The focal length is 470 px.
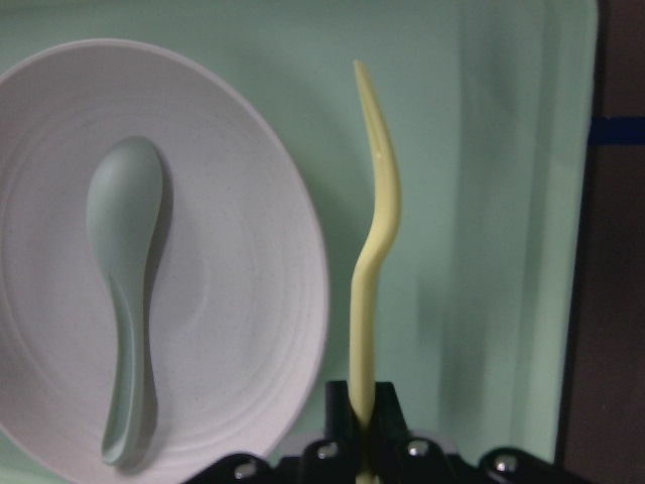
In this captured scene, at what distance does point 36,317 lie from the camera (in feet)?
0.766

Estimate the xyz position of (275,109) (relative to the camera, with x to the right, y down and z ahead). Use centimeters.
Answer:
(-2.0, -5.6, 19.5)

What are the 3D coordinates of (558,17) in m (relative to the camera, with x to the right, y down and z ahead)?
(0.082, -0.079, 0.163)

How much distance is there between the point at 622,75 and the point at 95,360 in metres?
0.257

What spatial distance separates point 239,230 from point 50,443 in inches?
5.81

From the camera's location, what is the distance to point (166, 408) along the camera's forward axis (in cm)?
22.7

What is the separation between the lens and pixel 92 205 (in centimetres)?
20.2

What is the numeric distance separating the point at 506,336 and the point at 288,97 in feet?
0.426

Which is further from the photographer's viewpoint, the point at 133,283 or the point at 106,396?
the point at 106,396

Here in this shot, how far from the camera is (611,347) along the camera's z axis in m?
0.175

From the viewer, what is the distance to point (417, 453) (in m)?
0.111

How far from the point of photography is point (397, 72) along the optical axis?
181 millimetres

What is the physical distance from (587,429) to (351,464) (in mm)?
122

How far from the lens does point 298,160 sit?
19.5 cm

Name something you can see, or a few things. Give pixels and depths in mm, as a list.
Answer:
- green tray (484,202): 179 mm
- spoon (126,304): 210 mm

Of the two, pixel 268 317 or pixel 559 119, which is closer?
pixel 559 119

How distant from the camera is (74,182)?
0.218m

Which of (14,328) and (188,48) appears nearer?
(188,48)
